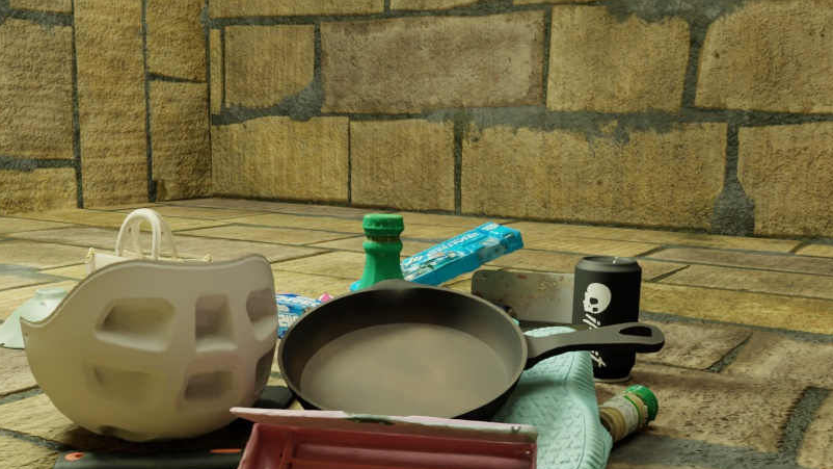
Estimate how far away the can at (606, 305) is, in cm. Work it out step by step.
Edge pixels: (610, 256), (603, 382)
True size ~ 15.6 cm
Size in pixels = sqrt((610 - 603)**2 + (382 - 256)**2) = 126 px
Focal length ~ 950 px
Distance from the camera = focal length * true size / size in pixels = 950 * 15.6 / 126 = 117.6 cm
